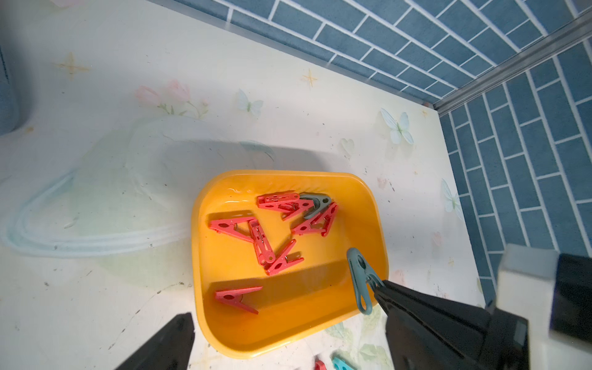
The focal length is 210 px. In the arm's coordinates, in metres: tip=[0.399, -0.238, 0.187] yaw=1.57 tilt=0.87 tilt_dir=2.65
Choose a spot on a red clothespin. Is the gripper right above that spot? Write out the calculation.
Red clothespin: pixel (231, 297)
Spot straight below the gripper: (217, 281)
Gap right in the image ≈ 0.017 m
Gap up in the image ≈ -0.017 m
Image right, in the arm's axes = (cos(yaw), sin(yaw)) = (cos(1.57), sin(1.57)) = (0.001, 1.000)
Image up, in the arm's axes = (-sin(yaw), cos(yaw)) = (-1.000, 0.001)
Move = gap right × image right + gap up × image up = 0.017 × (0.001, 1.000) + (-0.017) × (-1.000, 0.001) = (0.017, 0.017) m
New position = tip + move = (0.399, -0.238) + (0.017, 0.017) = (0.416, -0.221) m
Length of the move = √(0.017² + 0.017²) = 0.024 m
Lined up (within 0.02 m)? 0.024 ≥ 0.02, so no
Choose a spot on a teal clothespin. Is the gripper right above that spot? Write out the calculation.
Teal clothespin: pixel (364, 275)
Spot straight below the gripper: (217, 281)
Gap right in the image ≈ 0.142 m
Gap up in the image ≈ 0.005 m
Image right, in the arm's axes = (cos(yaw), sin(yaw)) = (cos(1.57), sin(1.57)) = (0.001, 1.000)
Image up, in the arm's axes = (-sin(yaw), cos(yaw)) = (-1.000, 0.001)
Move = gap right × image right + gap up × image up = 0.142 × (0.001, 1.000) + 0.005 × (-1.000, 0.001) = (-0.005, 0.142) m
New position = tip + move = (0.399, -0.238) + (-0.005, 0.142) = (0.394, -0.096) m
Length of the move = √((-0.005)² + 0.142²) = 0.142 m
Lined up (within 0.02 m)? 0.142 ≥ 0.02, so no
